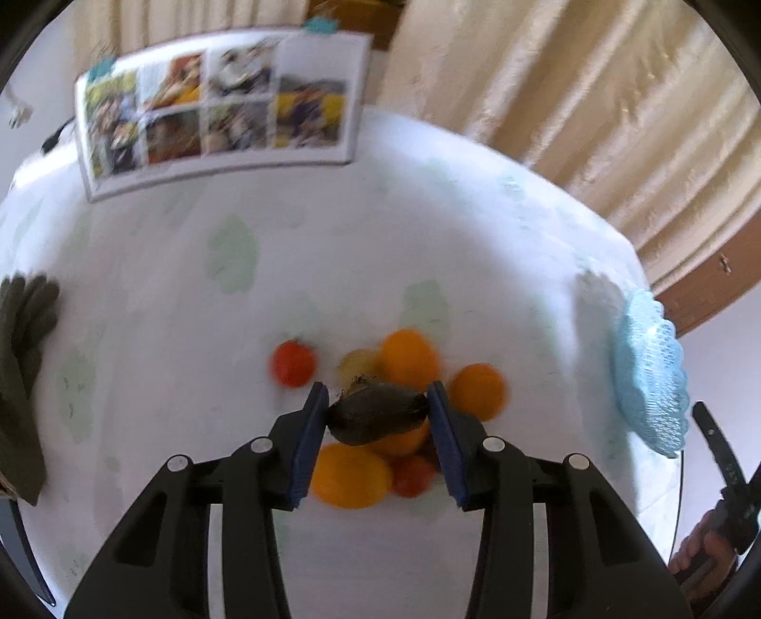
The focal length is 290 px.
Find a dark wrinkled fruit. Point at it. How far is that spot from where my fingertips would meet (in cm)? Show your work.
Where the fingertips would meet: at (376, 390), depth ~ 13.1 cm
Dark wrinkled fruit: at (374, 409), depth ~ 9.5 cm
Forward = object depth - fingertip depth = 9.5 - 13.1 = -3.6 cm
Right of the fingertips ~ -0.1 cm
Down from the fingertips ~ -0.3 cm
Distance = sqrt(forward**2 + right**2 + down**2) = sqrt((-3.6)**2 + (-0.1)**2 + (-0.3)**2) = 3.6 cm
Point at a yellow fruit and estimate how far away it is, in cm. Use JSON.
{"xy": [479, 392], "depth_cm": 16.9}
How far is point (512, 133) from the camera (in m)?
0.500
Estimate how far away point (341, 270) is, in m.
0.214
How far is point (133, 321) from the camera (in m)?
0.153
